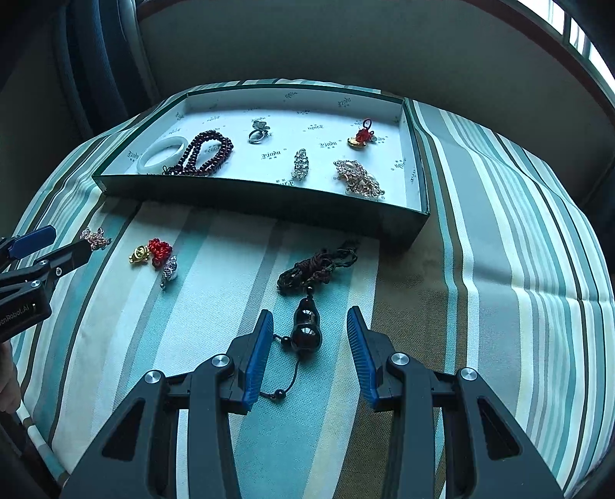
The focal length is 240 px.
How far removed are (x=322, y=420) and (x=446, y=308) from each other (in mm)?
103

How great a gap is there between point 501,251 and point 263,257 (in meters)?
0.201

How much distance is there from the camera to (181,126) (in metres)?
0.266

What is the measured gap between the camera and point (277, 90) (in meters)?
0.262

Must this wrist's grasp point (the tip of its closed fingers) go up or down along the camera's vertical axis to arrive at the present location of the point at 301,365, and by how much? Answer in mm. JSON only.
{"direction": "down", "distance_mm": 23}

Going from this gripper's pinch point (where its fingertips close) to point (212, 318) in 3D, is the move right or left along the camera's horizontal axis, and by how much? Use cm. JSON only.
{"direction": "left", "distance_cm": 6.1}

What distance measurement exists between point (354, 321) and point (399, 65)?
0.723m

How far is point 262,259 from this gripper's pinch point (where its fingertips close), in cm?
5.4

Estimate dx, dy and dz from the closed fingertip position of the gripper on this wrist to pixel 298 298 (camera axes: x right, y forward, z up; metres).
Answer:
(-0.008, 0.011, 0.011)

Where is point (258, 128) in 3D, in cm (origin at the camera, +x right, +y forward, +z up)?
(-5.7, 22.9, 14.4)

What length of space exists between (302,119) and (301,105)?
0.121 ft

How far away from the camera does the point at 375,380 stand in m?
0.072

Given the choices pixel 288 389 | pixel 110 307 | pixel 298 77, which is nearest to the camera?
pixel 288 389

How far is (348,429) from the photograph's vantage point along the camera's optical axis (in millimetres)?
99

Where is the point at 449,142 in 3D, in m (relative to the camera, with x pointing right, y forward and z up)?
(0.200, 0.263, 0.165)

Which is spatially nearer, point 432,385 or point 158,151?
point 432,385

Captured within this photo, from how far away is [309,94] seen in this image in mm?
260

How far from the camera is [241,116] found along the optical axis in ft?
0.883

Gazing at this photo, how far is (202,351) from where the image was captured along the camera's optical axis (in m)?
0.121

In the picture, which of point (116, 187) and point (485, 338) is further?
point (116, 187)

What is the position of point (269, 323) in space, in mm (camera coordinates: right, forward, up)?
(-20, 111, -33)

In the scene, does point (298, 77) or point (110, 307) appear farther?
point (298, 77)

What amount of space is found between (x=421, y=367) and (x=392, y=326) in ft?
0.196

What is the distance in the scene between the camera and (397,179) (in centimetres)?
19.7

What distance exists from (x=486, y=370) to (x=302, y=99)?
35.3cm

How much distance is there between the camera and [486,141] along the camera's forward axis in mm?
311

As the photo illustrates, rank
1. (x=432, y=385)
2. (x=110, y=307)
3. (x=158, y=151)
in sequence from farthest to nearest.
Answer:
1. (x=158, y=151)
2. (x=110, y=307)
3. (x=432, y=385)
